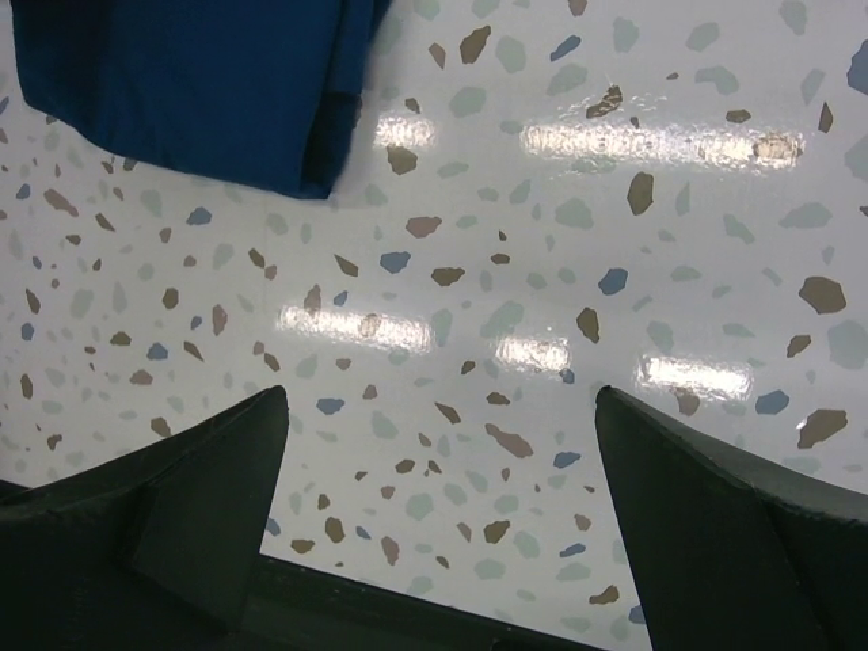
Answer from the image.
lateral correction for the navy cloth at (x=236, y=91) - Left: 116 millimeters.
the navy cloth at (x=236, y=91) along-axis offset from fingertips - 212 millimeters.
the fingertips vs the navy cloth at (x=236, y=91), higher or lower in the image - Lower.
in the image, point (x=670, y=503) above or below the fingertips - Below.
